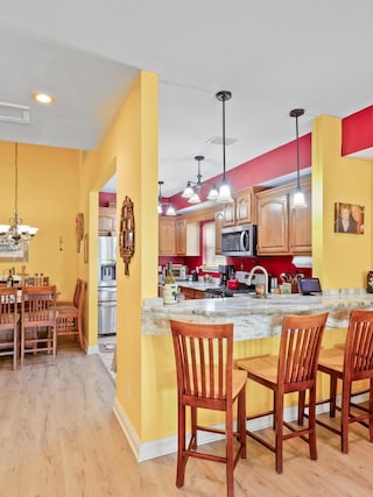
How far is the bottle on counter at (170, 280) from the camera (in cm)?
260.2
